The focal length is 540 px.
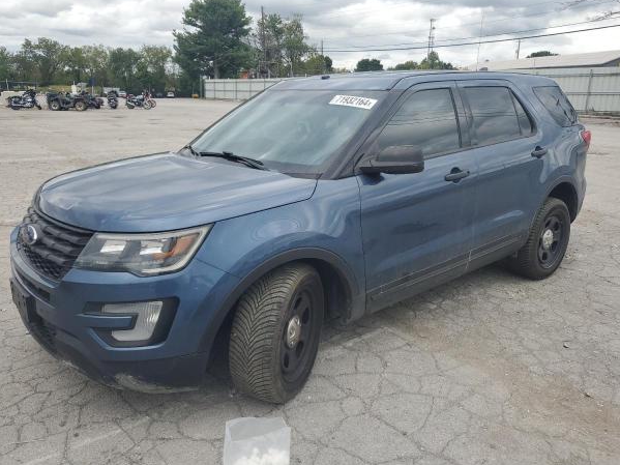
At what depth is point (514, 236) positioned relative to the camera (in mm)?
4314

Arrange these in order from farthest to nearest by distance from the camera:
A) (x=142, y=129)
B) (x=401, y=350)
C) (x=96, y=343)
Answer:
1. (x=142, y=129)
2. (x=401, y=350)
3. (x=96, y=343)

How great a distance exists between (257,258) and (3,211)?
5670mm

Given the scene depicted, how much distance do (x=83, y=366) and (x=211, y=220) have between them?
0.93 metres

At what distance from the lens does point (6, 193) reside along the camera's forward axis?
795 cm

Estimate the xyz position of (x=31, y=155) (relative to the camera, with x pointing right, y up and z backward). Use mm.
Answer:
(-6222, 1713, -12017)

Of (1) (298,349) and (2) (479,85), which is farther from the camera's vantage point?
(2) (479,85)

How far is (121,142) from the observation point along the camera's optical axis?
14924 mm

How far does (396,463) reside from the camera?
2.49 metres

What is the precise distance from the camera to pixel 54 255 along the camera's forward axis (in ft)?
8.39

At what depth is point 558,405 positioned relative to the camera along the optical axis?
2.95 metres

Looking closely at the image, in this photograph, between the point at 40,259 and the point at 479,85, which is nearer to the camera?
the point at 40,259

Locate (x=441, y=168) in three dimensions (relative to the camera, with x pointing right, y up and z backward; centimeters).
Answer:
(88, 43, -357)

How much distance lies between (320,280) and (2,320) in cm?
244

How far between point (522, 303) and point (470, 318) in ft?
1.88

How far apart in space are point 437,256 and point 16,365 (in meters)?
2.74

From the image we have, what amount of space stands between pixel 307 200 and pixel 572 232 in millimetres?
4768

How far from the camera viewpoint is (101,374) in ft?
8.23

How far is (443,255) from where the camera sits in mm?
3664

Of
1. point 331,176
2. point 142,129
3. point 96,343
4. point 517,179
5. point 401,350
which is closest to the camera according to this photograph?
point 96,343

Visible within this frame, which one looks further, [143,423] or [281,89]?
[281,89]

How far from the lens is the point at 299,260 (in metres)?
2.85

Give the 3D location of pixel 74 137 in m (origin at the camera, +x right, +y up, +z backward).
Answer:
(-7.12, 2.87, -16.21)
